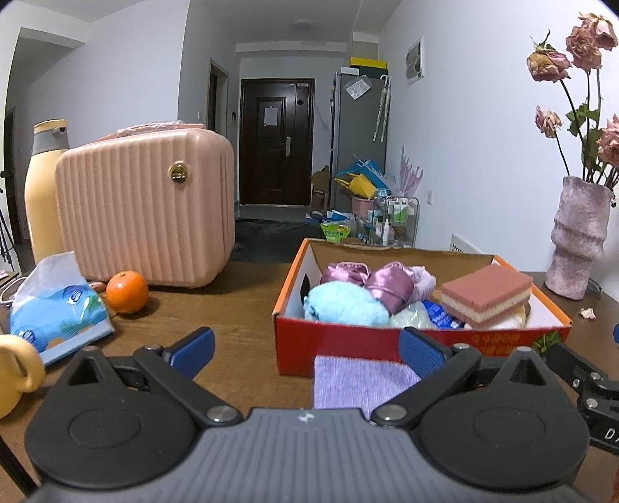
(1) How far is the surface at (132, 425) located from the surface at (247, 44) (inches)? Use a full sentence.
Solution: The actual distance between the surface at (132, 425) and the surface at (247, 44) is close to 191.9 inches.
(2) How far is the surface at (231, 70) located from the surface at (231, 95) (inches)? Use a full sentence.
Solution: The actual distance between the surface at (231, 70) and the surface at (231, 95) is close to 16.2 inches.
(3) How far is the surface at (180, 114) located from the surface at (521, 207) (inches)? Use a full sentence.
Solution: The actual distance between the surface at (180, 114) and the surface at (521, 207) is close to 105.0 inches.
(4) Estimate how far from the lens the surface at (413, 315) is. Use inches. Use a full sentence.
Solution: In this image, the depth of the surface at (413, 315) is roughly 10.3 inches.
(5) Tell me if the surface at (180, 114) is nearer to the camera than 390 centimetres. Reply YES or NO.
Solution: YES.
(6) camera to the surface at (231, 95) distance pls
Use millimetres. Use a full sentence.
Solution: The distance between the lens and the surface at (231, 95) is 3691 millimetres.
